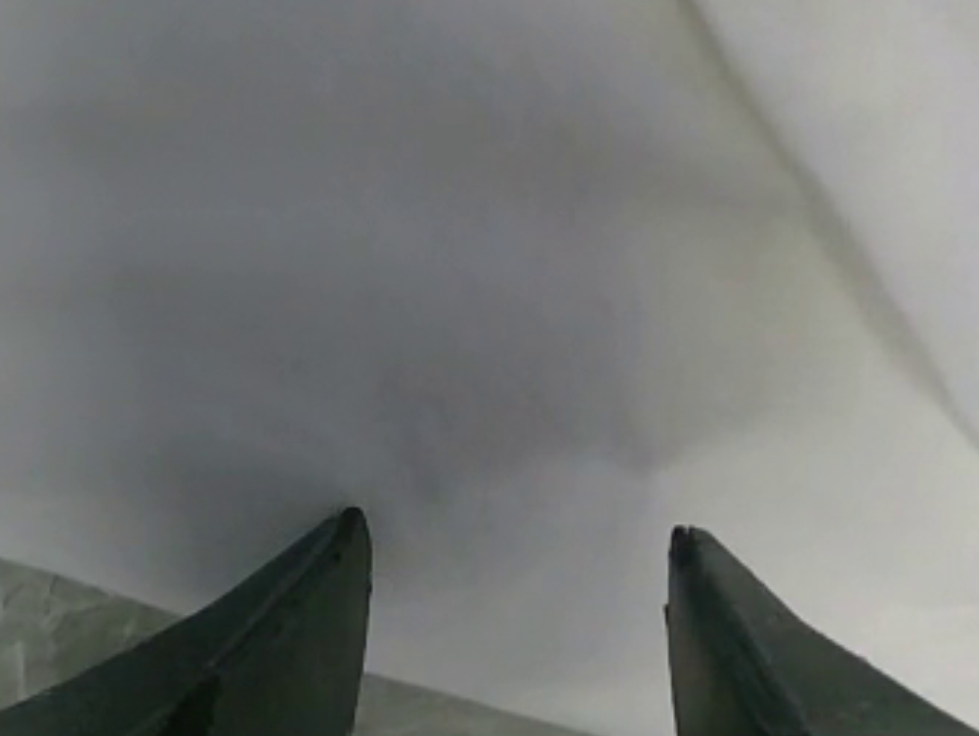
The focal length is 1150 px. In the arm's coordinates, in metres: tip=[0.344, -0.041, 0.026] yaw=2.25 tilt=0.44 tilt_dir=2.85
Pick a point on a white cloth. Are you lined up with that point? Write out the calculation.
White cloth: at (361, 145)
Where the gripper would land: (479, 474)
Error right in the image ≈ -0.011 m
Error up in the image ≈ 0.051 m
Image right, in the arm's axes = (cos(yaw), sin(yaw)) = (cos(2.25), sin(2.25)) = (-0.628, 0.778)
Image up, in the arm's axes = (-sin(yaw), cos(yaw)) = (-0.778, -0.628)
Move = error right · image right + error up · image up = -0.011 · (-0.628, 0.778) + 0.051 · (-0.778, -0.628) = (-0.033, -0.041) m
Target = tip + move = (0.344, -0.041) + (-0.033, -0.041) = (0.311, -0.082) m
Length of the move = √((-0.033)² + (-0.041)²) = 0.053 m
Lined up (within 0.02 m)? 0.053 ≥ 0.02, so no
